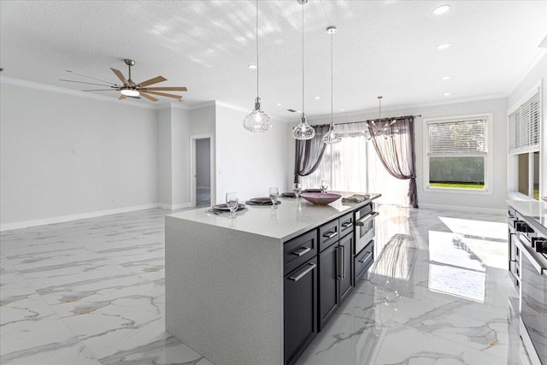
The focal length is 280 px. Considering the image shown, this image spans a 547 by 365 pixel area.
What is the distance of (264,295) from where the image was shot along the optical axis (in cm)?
146

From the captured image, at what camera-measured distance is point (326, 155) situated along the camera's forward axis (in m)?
8.88

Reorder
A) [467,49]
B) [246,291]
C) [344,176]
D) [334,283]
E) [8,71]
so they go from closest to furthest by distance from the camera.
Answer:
[246,291] < [334,283] < [467,49] < [8,71] < [344,176]

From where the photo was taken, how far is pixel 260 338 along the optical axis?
1483 millimetres

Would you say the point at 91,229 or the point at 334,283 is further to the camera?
the point at 91,229

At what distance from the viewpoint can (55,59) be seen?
13.9 feet

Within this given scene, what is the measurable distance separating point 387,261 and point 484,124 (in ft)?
17.8

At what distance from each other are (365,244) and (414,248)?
163cm

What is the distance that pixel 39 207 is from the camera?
558 centimetres

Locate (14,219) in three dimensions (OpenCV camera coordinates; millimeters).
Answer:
(-4951, 701, 5258)

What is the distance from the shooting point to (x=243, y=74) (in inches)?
196

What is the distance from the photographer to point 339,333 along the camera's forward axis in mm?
1979

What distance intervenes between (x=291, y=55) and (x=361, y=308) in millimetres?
3467

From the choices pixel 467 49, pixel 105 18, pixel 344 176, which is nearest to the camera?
pixel 105 18

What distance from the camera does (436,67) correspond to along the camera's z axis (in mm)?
4625

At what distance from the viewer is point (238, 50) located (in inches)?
155

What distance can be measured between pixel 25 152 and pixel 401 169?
8617 mm

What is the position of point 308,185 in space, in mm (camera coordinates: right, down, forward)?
(1180, 87, 9391)

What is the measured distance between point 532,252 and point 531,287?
21cm

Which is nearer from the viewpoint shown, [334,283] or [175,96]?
[334,283]

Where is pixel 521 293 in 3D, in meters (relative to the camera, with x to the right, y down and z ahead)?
(1.67, 0.75, 1.85)

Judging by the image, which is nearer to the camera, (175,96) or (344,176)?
(175,96)

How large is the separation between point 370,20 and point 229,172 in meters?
5.15
